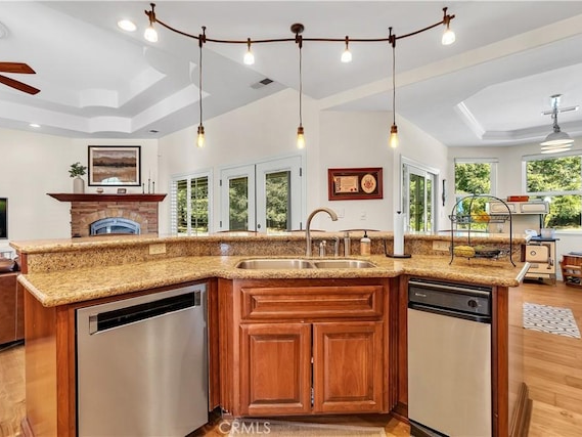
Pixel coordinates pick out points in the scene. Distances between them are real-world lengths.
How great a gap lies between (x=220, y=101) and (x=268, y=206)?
1.62m

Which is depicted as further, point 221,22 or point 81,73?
point 81,73

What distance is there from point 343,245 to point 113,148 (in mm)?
5715

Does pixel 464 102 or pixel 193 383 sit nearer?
pixel 193 383

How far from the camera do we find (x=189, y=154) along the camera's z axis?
565 cm

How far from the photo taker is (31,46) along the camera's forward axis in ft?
11.1

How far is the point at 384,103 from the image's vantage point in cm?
369

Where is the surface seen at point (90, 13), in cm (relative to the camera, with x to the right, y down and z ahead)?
(-141, -144, 214)

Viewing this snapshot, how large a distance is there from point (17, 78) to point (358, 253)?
203 inches

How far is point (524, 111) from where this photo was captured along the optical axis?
15.7ft

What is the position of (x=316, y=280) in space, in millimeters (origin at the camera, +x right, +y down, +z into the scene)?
(136, 338, 1692)

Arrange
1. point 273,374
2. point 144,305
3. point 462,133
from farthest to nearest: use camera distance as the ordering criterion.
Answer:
point 462,133 > point 273,374 > point 144,305

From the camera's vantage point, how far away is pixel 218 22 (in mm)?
2296

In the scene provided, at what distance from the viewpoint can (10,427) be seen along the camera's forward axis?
1705 millimetres

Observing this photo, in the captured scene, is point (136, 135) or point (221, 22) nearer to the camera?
point (221, 22)

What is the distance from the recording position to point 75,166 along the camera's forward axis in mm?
5831

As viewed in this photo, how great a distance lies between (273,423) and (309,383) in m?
0.38

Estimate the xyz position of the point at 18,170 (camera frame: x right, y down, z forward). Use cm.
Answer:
(-494, -87, 546)

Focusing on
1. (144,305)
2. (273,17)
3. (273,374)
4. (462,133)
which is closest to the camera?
(144,305)

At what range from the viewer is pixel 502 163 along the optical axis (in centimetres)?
634

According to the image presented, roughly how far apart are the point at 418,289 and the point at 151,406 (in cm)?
146

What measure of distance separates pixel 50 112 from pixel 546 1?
660 cm

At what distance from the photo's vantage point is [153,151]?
6386 millimetres
